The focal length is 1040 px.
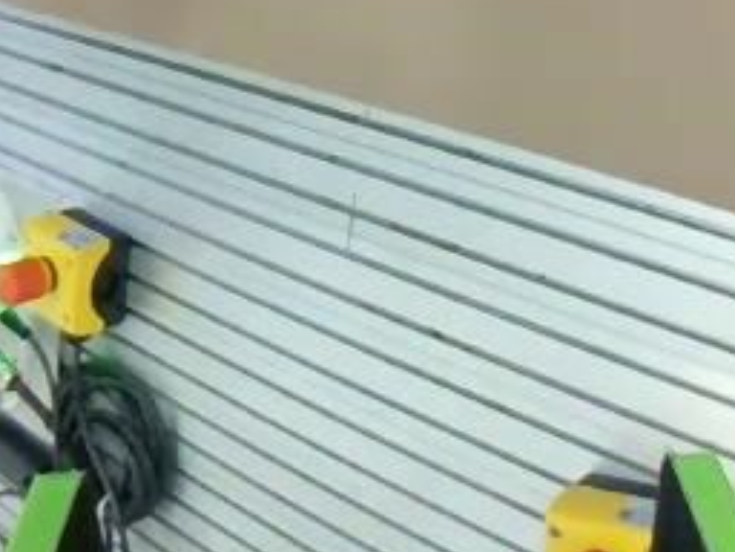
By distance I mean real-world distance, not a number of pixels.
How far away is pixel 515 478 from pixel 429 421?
0.231ft

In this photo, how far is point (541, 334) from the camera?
0.616 metres

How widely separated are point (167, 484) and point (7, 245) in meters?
0.251

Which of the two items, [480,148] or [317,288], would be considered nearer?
[480,148]

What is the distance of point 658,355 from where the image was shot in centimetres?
57.2

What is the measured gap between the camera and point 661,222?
1.813 feet

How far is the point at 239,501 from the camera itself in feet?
2.702

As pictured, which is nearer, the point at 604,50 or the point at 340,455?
the point at 604,50

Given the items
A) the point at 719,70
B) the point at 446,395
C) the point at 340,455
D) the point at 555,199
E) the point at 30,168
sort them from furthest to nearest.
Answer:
1. the point at 30,168
2. the point at 340,455
3. the point at 446,395
4. the point at 555,199
5. the point at 719,70

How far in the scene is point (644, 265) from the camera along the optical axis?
0.565 m

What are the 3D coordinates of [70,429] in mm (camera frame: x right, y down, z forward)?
(-261, 138, 893)

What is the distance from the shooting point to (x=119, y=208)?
83.0cm

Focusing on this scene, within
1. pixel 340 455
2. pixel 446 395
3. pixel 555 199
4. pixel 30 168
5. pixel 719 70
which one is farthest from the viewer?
pixel 30 168

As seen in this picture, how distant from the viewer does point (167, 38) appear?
0.555 metres

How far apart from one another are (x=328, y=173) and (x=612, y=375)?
0.754 feet

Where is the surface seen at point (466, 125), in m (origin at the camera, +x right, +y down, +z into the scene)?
(0.044, -0.066, 0.455)

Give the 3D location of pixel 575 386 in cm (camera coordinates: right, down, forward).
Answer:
(12.3, 6.7, 61.1)

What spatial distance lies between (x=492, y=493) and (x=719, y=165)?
0.337 m

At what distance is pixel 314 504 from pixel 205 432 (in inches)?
4.54

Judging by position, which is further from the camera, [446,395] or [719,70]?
[446,395]

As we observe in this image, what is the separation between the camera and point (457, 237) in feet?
2.091

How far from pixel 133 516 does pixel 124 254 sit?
0.745 ft

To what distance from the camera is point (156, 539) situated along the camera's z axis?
0.904 m
